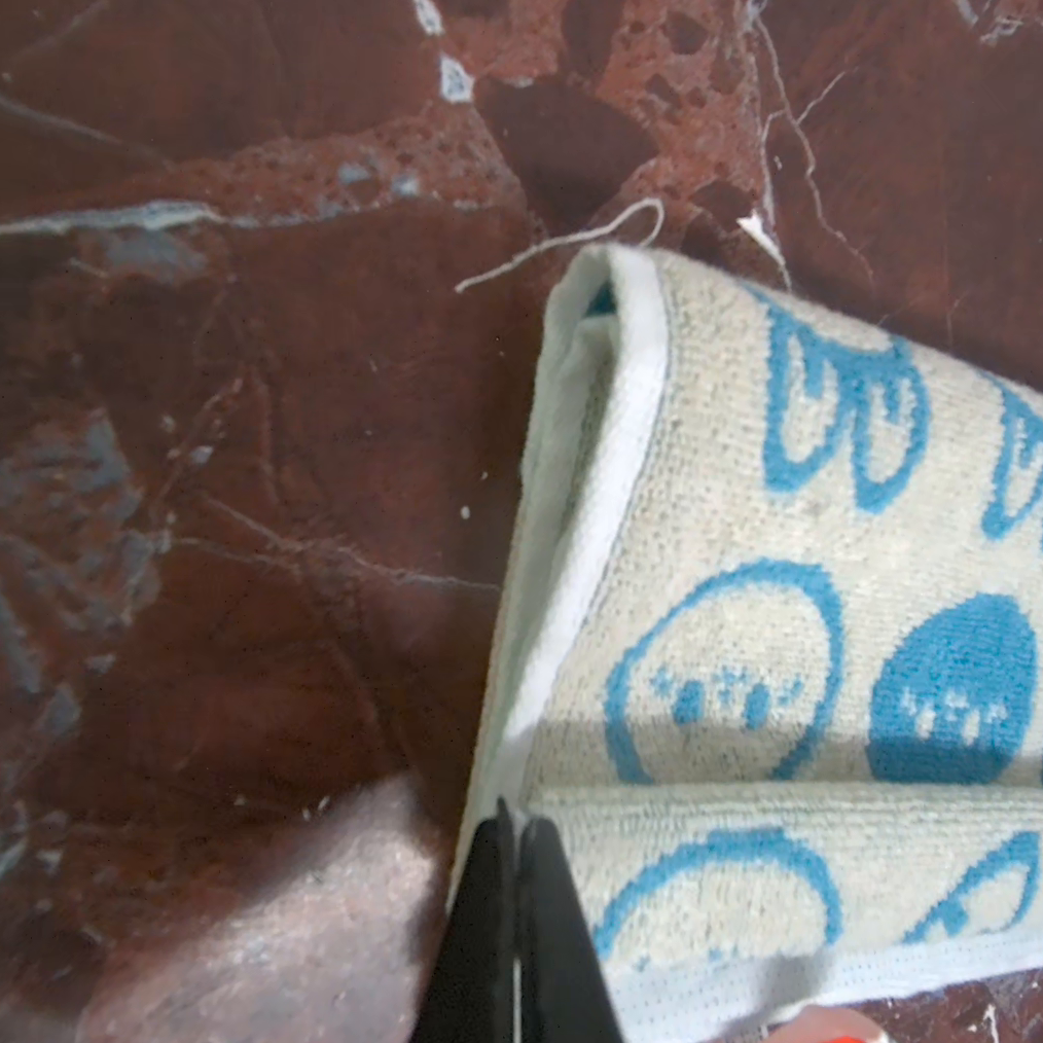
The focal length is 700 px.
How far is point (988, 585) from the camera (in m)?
0.137
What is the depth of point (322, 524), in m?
0.103
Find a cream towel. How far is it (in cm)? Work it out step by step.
Position in the image: (908, 649)
Edge pixels: (739, 1018), (988, 374)
Size in pixels = √((988 - 739)² + (1018 - 374)²) = 690 px
Actual size ≈ 11.9 cm
Depth = focal length · actual size / size in pixels = 700 · 11.9 / 690 = 12.1 cm
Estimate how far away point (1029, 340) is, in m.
0.170
